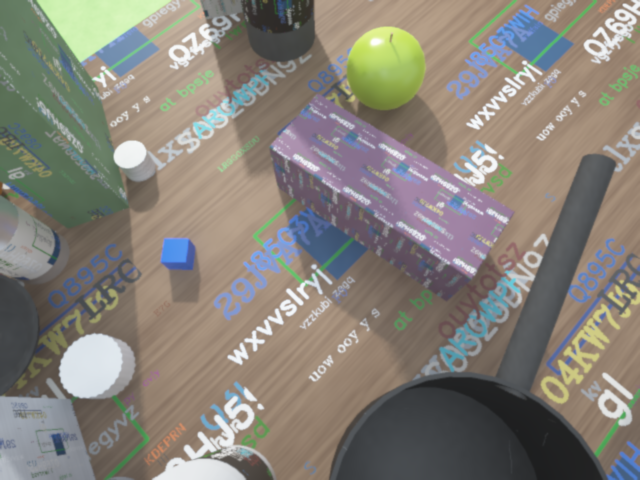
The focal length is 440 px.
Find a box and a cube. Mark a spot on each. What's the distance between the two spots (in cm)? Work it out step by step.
Box: pixel (387, 196), depth: about 34.9 cm
Cube: pixel (178, 254), depth: about 38.7 cm
Offset across the image: about 18.4 cm
Depth offset = 38.7 - 34.9 = 3.8 cm
Total distance = sqrt(offset across the image^2 + depth offset^2) = sqrt(18.4^2 + 3.8^2) = 18.8 cm
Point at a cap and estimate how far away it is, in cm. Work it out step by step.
Pixel: (97, 367)
Opposite edges: (95, 398), (99, 334)
Apparent size = sqrt((99 - 95)^2 + (398 - 334)^2) = 64 px
Real size: about 4.9 cm
Distance = focal length * real size / apparent size = 440 * 4.9 / 64 = 33.7 cm
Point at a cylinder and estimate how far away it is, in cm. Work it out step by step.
Pixel: (134, 161)
Opposite edges: (123, 144), (146, 178)
Apparent size = sqrt((146 - 123)^2 + (178 - 144)^2) = 41 px
Real size: about 3.7 cm
Distance = focal length * real size / apparent size = 440 * 3.7 / 41 = 39.7 cm
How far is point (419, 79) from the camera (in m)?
0.423
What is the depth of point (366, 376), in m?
0.370
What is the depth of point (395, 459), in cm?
34.4
